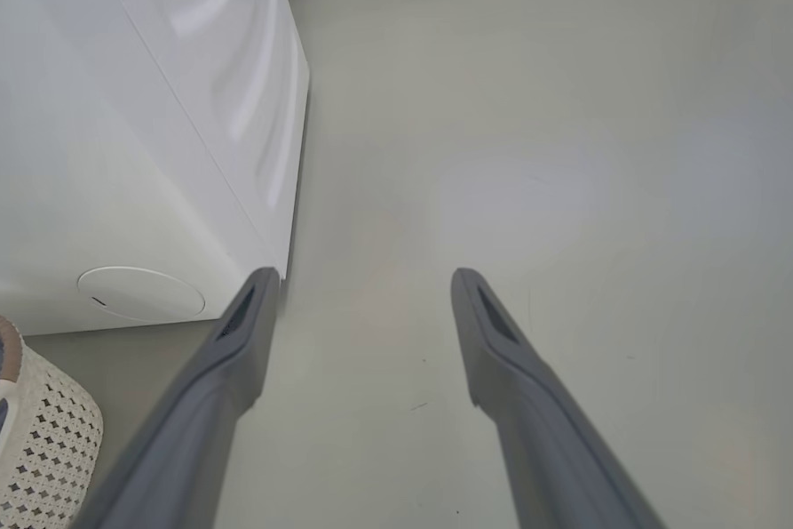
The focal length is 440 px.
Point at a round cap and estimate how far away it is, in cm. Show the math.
Location: (139, 292)
Edge pixels: (81, 275), (199, 314)
Size in pixels = sqrt((199 - 81)^2 + (314 - 275)^2) = 124 px
True size ≈ 10.5 cm
Depth = focal length * true size / size in pixels = 440 * 10.5 / 124 = 37.3 cm
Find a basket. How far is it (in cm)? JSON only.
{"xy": [49, 434], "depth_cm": 32.5}
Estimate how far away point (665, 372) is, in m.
0.330
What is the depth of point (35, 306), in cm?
40.5
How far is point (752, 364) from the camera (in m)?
0.319
